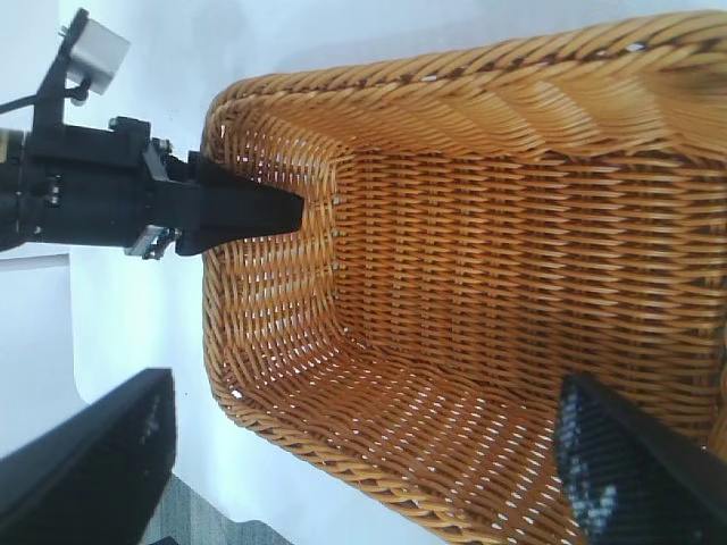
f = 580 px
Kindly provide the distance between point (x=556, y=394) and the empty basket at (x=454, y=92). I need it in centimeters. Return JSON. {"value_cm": 15.3}
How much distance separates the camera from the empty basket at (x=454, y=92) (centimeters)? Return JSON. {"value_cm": 22.4}
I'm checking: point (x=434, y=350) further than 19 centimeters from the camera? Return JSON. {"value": true}
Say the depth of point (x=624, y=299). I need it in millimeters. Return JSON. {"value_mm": 260}
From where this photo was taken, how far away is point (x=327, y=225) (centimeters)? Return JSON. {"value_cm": 36.8}
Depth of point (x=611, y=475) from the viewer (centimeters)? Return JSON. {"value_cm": 10.0}
